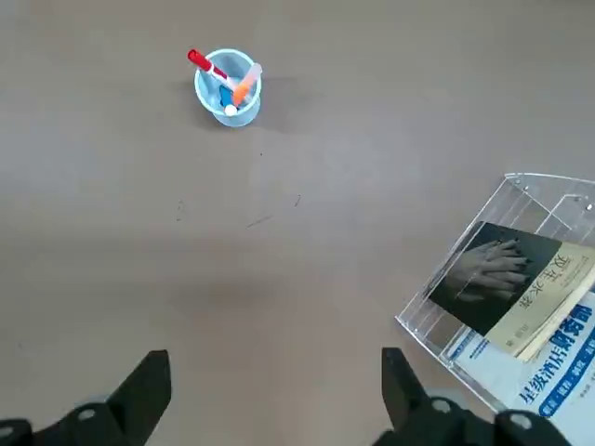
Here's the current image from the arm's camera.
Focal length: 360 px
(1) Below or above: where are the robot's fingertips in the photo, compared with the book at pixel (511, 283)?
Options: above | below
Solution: below
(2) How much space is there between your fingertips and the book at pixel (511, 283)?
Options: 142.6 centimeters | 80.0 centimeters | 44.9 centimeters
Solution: 44.9 centimeters
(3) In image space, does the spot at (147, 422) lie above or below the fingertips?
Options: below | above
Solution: below
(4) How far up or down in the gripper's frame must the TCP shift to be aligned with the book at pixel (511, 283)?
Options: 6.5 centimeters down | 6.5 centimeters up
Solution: 6.5 centimeters down
